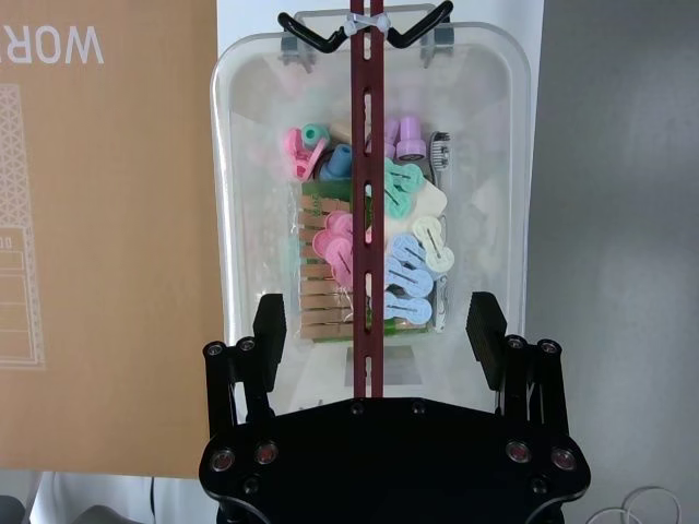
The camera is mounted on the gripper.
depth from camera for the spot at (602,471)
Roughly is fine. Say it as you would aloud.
One thousand twenty-three millimetres
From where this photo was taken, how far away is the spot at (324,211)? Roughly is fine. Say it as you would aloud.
Three hundred eighty-eight millimetres
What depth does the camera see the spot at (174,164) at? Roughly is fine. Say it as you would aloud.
Four hundred sixty-one millimetres
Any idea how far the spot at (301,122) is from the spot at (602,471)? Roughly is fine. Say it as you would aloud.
One thousand one hundred six millimetres
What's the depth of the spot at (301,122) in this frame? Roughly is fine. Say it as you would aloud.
Four hundred millimetres
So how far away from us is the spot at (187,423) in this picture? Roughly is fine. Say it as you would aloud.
Five hundred eight millimetres
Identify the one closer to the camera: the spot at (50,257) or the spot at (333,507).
The spot at (333,507)
